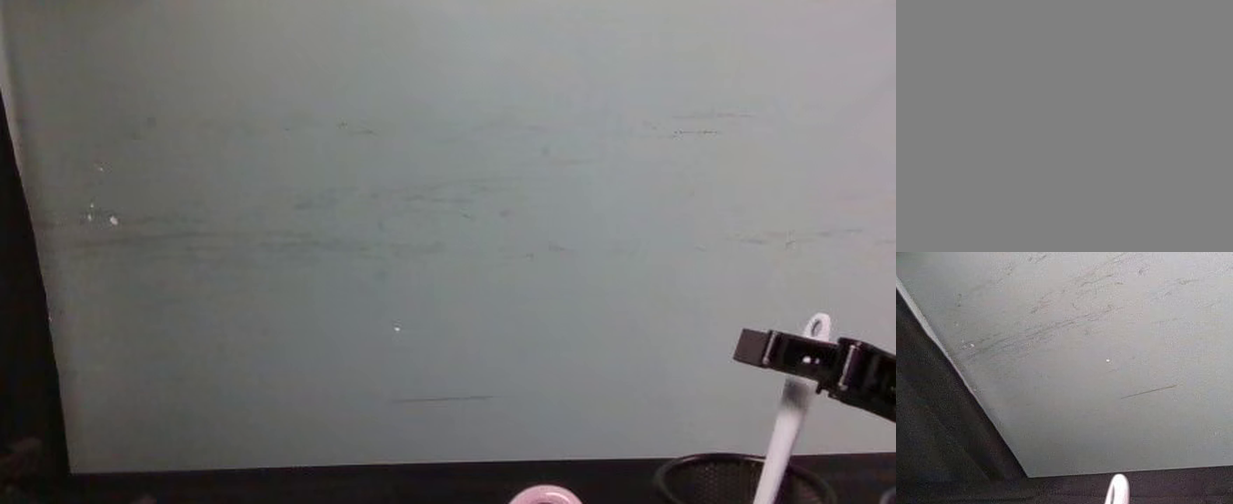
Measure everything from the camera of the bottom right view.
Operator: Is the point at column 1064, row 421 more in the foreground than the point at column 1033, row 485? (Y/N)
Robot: N
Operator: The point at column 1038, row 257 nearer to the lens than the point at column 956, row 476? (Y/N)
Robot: Y
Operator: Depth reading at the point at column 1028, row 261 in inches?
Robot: Around 27.9 inches
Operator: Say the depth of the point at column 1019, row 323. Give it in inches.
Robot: Around 31.3 inches
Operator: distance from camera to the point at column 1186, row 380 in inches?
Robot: Around 27.6 inches
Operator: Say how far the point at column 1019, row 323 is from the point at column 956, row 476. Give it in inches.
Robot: Around 18.9 inches
